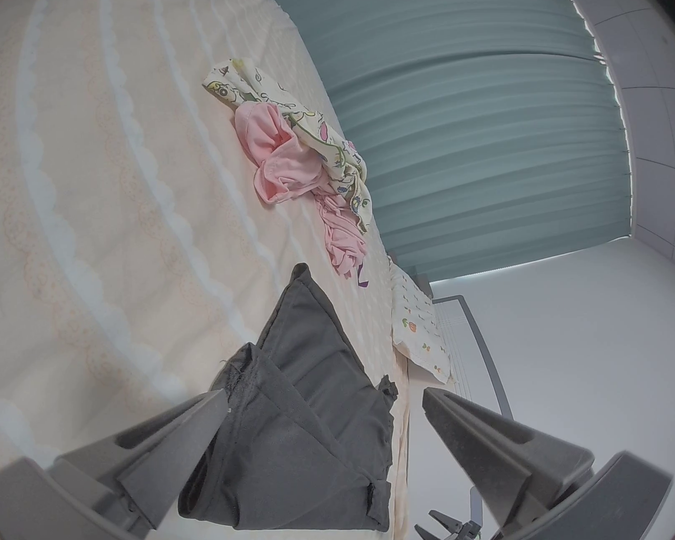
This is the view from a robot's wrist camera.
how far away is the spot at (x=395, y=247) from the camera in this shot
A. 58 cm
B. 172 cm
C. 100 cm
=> B. 172 cm
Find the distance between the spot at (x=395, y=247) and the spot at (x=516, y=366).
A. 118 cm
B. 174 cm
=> A. 118 cm
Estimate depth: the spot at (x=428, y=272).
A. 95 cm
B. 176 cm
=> B. 176 cm
